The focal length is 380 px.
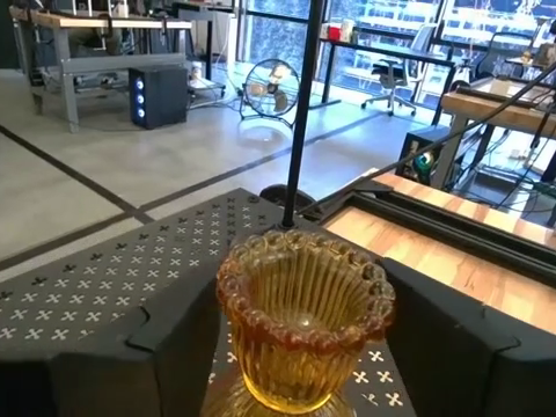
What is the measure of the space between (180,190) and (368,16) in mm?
3650

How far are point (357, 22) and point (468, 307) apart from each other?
5.369 meters

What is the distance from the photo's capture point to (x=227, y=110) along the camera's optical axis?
4459 millimetres

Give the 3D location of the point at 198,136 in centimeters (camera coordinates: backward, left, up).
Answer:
(-359.0, 76.3, 69.4)

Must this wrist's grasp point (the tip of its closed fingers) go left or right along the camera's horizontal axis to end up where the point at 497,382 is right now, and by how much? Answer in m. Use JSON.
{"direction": "right", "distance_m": 0.027}

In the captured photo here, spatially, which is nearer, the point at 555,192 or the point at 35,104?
the point at 555,192

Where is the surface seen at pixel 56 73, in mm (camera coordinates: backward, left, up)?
(-3553, 2148, 1307)

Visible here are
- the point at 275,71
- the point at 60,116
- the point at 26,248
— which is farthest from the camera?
the point at 275,71

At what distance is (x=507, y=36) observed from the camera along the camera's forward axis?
4.030m

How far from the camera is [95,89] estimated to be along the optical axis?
13.600 feet

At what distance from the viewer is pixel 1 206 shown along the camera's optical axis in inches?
83.55

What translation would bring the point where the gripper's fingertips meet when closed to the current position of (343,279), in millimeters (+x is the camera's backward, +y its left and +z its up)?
(16, -9, 3)

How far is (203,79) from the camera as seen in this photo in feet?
15.540

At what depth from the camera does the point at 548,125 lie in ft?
4.979

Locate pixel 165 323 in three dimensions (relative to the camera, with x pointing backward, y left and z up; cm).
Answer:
(-6.6, 2.0, -2.1)

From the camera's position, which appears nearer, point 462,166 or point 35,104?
point 462,166

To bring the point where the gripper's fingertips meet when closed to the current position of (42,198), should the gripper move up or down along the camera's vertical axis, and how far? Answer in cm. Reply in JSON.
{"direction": "up", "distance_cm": 8.1}

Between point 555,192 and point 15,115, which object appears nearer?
point 555,192

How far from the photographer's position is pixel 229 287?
0.276 feet

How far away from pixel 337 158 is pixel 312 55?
10.703 feet

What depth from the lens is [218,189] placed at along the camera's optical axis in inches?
104.71

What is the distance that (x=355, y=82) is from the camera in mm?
5170

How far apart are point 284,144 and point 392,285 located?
362.3 centimetres

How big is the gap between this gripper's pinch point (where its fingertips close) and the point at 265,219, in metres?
0.184

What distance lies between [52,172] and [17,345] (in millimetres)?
2841

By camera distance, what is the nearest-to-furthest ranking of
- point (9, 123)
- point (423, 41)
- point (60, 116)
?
point (9, 123), point (60, 116), point (423, 41)

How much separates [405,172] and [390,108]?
264.7 cm
